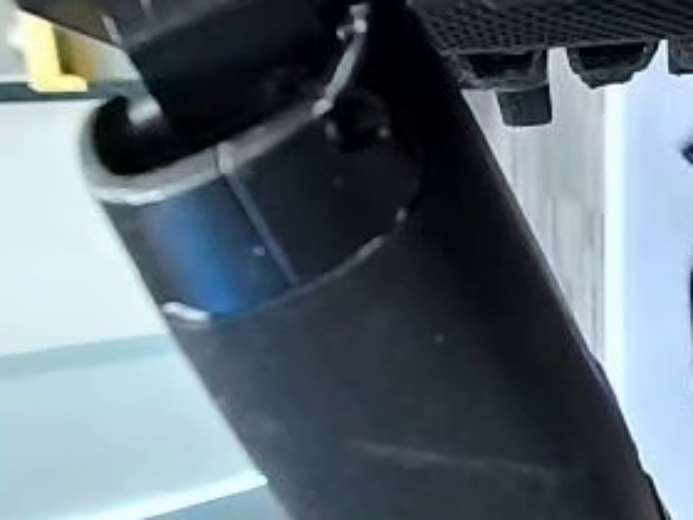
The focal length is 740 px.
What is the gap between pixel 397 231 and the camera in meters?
0.062

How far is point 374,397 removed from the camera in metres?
0.067

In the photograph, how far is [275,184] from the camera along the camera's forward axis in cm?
5.9

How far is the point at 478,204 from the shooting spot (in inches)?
2.57

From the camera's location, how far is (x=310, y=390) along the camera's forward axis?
0.067 m

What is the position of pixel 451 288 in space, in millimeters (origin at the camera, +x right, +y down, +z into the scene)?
(9, 2, 64)

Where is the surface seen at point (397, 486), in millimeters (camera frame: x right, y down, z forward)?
(5, 21, 71)

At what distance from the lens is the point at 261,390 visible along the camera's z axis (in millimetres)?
68

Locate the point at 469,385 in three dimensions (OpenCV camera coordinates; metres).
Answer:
(0.011, 0.011, 0.066)

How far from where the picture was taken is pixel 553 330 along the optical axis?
70 millimetres

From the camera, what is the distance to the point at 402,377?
66 millimetres

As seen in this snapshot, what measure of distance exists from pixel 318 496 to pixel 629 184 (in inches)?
13.27

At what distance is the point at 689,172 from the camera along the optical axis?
36.9 centimetres

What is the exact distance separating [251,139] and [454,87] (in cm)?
1.8

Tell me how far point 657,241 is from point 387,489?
34.8 cm

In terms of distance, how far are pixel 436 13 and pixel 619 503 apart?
0.175 feet
